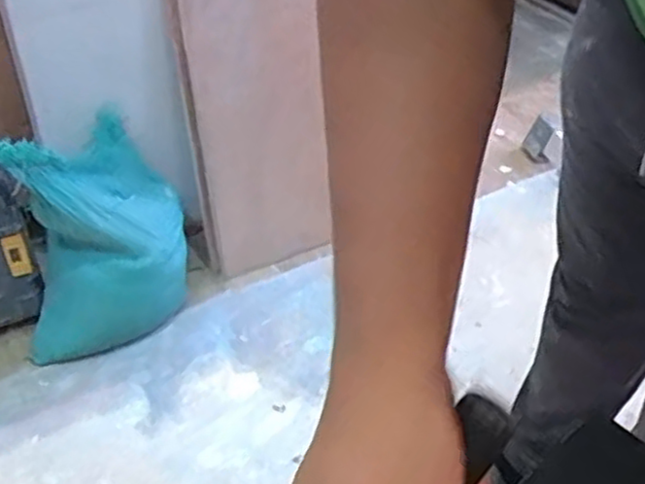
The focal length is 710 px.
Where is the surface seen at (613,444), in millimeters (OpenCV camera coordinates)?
(185, 129, 456)

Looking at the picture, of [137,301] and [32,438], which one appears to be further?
[137,301]

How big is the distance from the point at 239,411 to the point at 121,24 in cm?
64.9

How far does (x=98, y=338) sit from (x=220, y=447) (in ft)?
0.895

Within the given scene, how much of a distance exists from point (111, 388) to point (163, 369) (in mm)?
89

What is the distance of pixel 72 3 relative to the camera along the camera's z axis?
1036 millimetres

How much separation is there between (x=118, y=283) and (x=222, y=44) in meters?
0.412

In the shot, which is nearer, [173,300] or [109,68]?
[109,68]

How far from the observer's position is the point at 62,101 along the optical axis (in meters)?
1.062

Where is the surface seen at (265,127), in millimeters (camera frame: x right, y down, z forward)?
(-94, -189, 1169)

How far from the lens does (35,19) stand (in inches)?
38.96

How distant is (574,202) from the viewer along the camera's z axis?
0.700m

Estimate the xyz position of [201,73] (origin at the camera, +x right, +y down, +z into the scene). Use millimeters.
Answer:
(-192, -267, 1112)

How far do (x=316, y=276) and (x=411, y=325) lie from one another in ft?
3.441

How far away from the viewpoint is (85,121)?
111.8 cm

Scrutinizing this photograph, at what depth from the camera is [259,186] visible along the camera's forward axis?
120.9 centimetres

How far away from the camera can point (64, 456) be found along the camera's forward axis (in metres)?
1.028

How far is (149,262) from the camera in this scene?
1150mm

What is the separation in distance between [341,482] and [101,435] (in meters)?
0.879

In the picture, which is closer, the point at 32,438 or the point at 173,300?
the point at 32,438

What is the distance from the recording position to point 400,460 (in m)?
0.278
